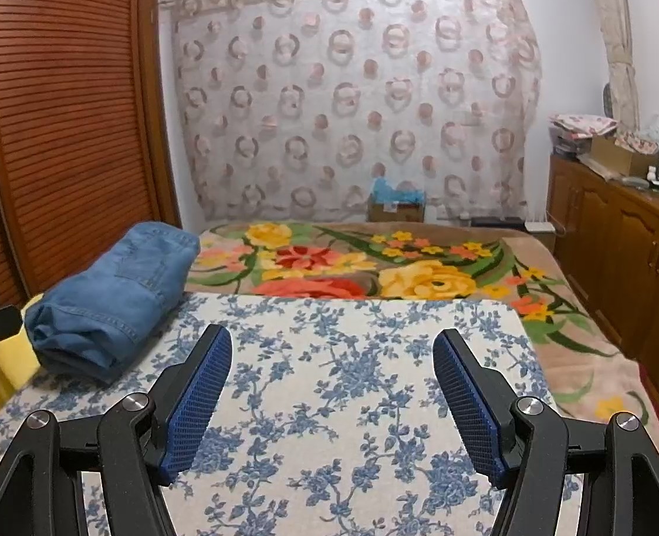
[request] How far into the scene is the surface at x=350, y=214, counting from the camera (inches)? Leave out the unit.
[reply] 86.5
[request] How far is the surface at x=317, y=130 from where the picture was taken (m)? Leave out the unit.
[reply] 1.994
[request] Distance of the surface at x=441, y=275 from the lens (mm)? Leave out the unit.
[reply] 1117
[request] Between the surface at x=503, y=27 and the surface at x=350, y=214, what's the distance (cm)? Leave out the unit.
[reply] 148.2
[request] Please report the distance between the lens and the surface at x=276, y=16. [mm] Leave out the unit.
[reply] 1704
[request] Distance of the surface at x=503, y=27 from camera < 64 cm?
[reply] no
